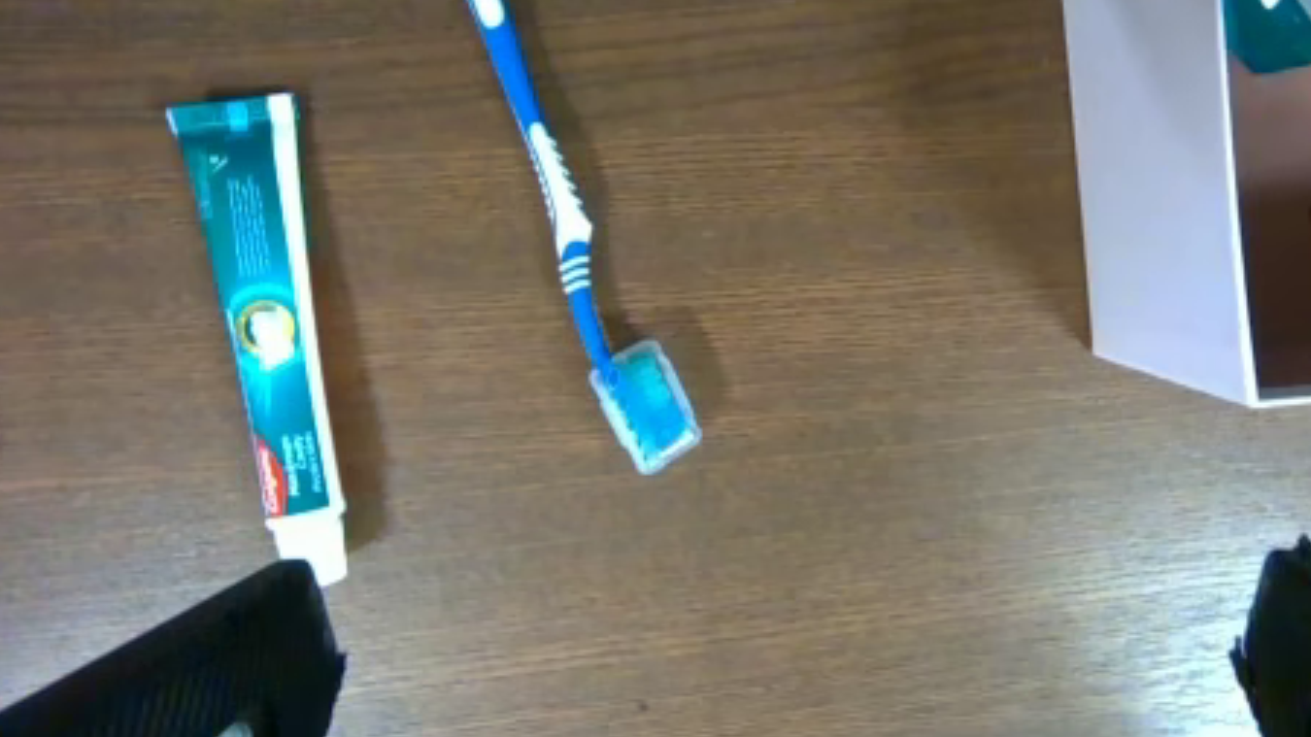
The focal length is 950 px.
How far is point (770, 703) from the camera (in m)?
0.306
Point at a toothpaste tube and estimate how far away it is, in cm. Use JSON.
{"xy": [234, 135], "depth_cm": 27.6}
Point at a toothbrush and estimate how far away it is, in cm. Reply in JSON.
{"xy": [630, 377], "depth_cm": 29.0}
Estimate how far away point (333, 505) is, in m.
0.276
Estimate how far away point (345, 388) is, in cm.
29.0
